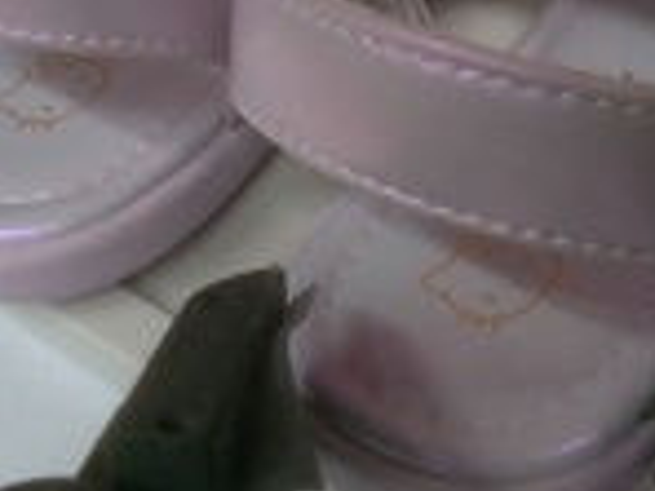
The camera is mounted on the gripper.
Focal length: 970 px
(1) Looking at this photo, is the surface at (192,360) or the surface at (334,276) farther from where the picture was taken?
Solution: the surface at (334,276)
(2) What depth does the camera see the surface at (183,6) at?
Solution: 0.115 meters
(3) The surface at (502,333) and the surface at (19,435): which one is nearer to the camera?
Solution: the surface at (502,333)
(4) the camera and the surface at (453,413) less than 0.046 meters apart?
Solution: no
